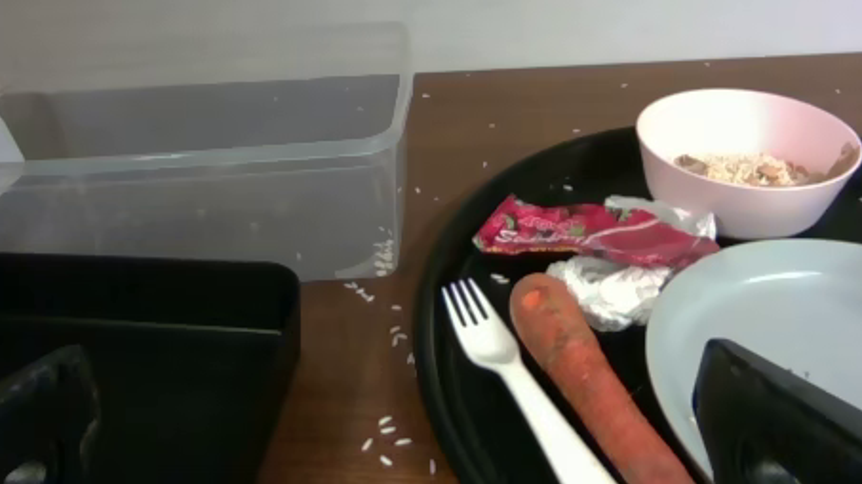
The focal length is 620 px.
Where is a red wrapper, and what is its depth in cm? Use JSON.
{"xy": [625, 235], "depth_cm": 34.1}
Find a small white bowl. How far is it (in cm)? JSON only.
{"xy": [706, 121], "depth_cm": 41.6}
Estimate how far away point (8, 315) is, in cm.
36.4
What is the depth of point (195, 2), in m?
0.636
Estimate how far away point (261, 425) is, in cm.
26.9
